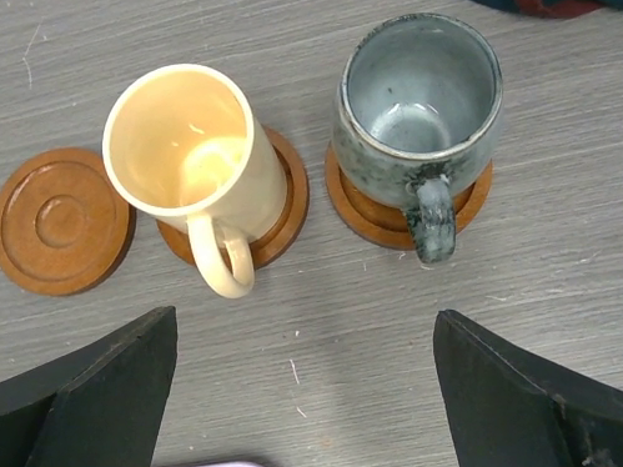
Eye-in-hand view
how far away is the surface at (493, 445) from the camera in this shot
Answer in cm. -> approx. 10.0 centimeters
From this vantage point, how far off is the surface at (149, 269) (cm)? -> approx. 34.5 centimeters
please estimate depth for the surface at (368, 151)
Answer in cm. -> approx. 24.8 centimeters
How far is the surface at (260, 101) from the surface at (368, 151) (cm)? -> approx. 14.2 centimeters
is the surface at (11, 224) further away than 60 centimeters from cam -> no
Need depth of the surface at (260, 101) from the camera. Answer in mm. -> approx. 362 millimeters
